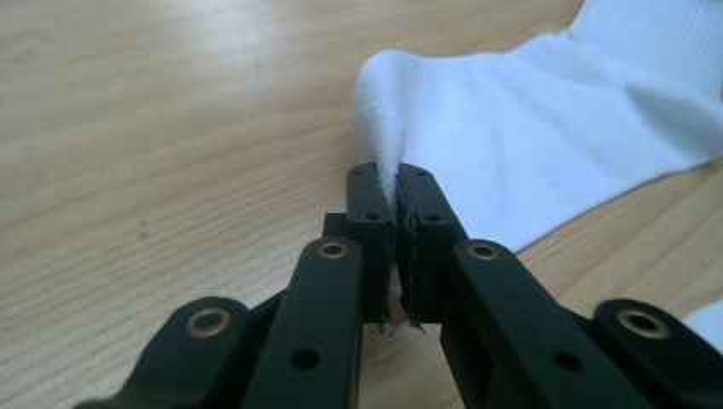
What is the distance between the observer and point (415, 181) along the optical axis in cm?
9.5

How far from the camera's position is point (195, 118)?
13.3 cm

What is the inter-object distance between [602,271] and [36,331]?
16.8 cm

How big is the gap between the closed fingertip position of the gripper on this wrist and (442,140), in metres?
0.04

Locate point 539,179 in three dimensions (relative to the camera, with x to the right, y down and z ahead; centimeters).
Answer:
(6.2, -0.9, 12.9)

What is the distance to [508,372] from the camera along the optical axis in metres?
0.05

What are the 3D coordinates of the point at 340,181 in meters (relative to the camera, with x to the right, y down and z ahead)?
(-0.007, -0.008, 0.128)

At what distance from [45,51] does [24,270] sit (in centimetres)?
8.8

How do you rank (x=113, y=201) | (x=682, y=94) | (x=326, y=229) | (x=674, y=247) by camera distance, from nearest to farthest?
1. (x=326, y=229)
2. (x=113, y=201)
3. (x=674, y=247)
4. (x=682, y=94)

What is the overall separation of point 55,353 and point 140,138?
6.9cm

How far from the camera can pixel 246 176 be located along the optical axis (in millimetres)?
124

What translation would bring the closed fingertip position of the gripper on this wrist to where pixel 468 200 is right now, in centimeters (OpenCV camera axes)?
(2.4, -0.3, 0.6)

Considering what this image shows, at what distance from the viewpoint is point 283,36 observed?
16.0 centimetres

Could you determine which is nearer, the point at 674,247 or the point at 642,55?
the point at 674,247

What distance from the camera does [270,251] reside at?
0.11 metres

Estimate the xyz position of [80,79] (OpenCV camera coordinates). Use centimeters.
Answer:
(-10.3, -4.6, 13.4)

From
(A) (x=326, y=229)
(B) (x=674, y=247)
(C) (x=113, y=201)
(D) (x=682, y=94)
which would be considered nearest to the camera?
(A) (x=326, y=229)

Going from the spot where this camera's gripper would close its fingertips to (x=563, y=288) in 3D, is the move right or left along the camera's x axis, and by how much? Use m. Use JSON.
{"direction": "right", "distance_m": 0.056}

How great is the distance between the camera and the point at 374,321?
8.7cm

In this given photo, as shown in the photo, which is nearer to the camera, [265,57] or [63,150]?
[63,150]

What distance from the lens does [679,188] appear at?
14.9 centimetres

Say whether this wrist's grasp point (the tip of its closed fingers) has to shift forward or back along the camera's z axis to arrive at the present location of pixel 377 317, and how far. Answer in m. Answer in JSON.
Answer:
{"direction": "back", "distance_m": 0.025}

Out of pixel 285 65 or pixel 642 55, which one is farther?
pixel 642 55

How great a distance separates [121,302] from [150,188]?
0.04 meters

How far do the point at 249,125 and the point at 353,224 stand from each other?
0.07 m

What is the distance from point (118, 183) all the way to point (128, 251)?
0.081 ft

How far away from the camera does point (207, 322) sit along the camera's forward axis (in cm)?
6.0
